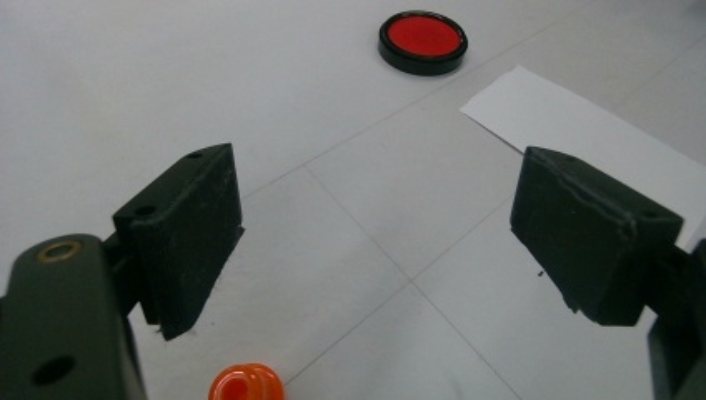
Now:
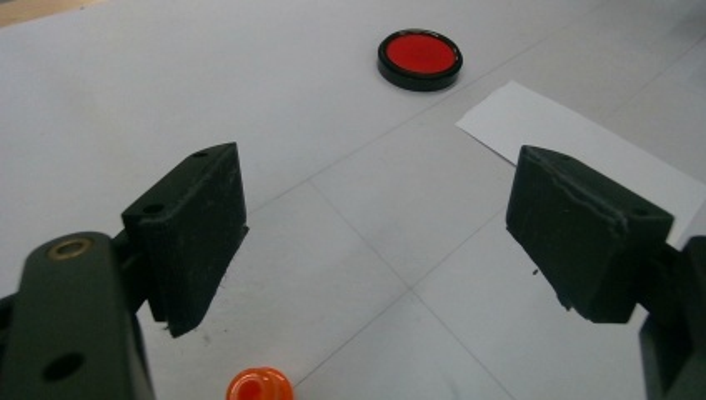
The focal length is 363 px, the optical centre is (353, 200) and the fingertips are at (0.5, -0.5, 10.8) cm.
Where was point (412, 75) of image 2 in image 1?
[414, 58]
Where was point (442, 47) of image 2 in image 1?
[446, 30]
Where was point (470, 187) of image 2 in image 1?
[475, 175]
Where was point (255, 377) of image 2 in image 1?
[241, 374]
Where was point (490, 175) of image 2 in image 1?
[496, 163]
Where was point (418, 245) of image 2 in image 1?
[420, 235]
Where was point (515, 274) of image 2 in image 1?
[520, 267]
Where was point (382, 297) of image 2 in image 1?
[381, 289]
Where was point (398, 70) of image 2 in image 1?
[401, 53]
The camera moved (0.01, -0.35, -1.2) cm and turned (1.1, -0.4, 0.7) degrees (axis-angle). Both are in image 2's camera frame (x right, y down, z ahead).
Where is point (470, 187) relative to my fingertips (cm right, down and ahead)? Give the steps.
Match in image 1: (475, 175)
Lens distortion: small
Corrected for the turn = (475, 175) rotated by (-1.1, 0.4, -0.7) degrees = (477, 180)
Shift in x = 477 - 470 = 7 px, too small to triangulate
Estimated depth ≈ 23.0 cm
Right of the camera = (x - centre x) * depth / focal length = (470 - 353) * 23.0 / 363 = 7.4 cm
Down from the camera = (y - centre y) * depth / focal length = (187 - 200) * 23.0 / 363 = -0.8 cm
From the fingertips = (right, down, depth) - fingertips = (7.4, -0.8, 23.0) - (0.5, -0.5, 10.8) = (6.9, -0.3, 12.2) cm
Between the fingers? no
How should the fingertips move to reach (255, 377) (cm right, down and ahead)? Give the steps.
Match in image 1: (241, 374)
Lens distortion: small
Corrected for the turn = (241, 374) rotated by (-1.1, 0.4, -0.7) degrees = (245, 384)
Shift in x = 245 - 255 = -10 px
Pixels from centre = 245 - 353 = -108 px
Depth = (focal length * move right - pixels from centre * move ahead) / shift = (363 * 0.01 - (-108) * (-1.2)) / (-10) = (3.63 - 129.6) / (-10) = -125.97 / (-10) = 12.6 cm
Right of the camera = (x - centre x) * depth / focal length = (255 - 353) * 12.6 / 363 = -3.4 cm
Down from the camera = (y - centre y) * depth / focal length = (377 - 200) * 12.6 / 363 = 6.1 cm
From the fingertips = (right, down, depth) - fingertips = (-3.4, 6.1, 12.6) - (0.5, -0.5, 10.8) = (-3.9, 6.6, 1.8) cm
Between the fingers? no
